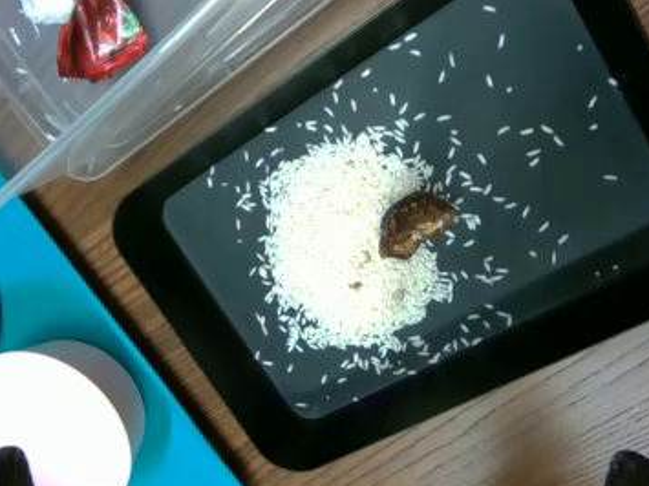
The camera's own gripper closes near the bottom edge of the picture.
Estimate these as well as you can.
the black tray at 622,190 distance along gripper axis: 0.216 m
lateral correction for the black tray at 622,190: Right
